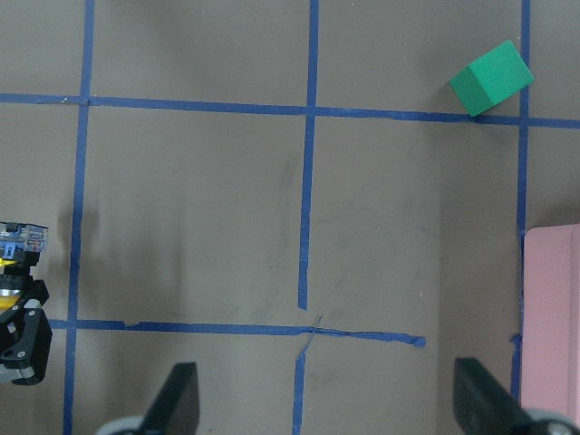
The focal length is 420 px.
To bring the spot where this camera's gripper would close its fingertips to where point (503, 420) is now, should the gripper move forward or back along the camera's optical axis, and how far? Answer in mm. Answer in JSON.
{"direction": "back", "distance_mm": 49}

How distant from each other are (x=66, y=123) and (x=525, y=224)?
1.654ft

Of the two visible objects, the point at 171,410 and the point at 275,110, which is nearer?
the point at 171,410

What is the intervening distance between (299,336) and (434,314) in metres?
0.148

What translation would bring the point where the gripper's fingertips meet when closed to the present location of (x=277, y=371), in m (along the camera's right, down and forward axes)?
(-0.027, 0.105, 0.290)

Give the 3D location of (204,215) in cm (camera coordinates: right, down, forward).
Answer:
(-9.3, -0.4, 44.8)

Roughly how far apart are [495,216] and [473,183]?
1.68 inches

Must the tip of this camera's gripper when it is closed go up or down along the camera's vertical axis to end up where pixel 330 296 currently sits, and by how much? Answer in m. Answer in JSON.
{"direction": "down", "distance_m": 0.026}

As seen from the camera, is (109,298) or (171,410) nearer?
(171,410)

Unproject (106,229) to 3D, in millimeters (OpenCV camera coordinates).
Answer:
(-196, 11, 446)

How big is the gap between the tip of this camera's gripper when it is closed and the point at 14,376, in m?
0.280

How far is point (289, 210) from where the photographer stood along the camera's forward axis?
0.451m

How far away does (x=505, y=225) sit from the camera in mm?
457

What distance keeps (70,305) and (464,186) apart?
17.34 inches

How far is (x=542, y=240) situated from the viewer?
0.421 m

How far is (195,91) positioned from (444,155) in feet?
0.907

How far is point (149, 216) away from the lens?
1.466 feet

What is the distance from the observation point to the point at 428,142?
0.455 meters

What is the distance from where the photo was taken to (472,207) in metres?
0.456

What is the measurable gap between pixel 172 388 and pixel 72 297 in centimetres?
37.6

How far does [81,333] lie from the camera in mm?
445

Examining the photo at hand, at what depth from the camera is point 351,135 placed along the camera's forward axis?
45.2 cm

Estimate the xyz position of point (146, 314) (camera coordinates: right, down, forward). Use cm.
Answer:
(-15.4, 10.1, 44.7)

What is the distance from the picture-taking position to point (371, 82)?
1.487ft
